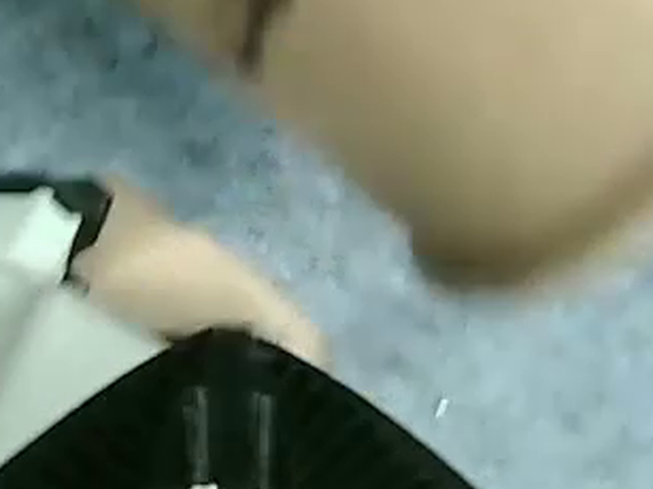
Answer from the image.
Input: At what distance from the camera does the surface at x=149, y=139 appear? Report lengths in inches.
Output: 6.8
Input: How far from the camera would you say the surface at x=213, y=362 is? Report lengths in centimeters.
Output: 12.1
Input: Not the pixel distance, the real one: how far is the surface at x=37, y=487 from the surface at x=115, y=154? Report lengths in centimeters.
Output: 9.0
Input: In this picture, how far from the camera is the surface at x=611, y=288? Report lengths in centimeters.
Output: 17.8
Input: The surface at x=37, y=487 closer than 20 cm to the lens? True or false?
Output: True.
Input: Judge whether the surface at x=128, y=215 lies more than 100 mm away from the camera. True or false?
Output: True.
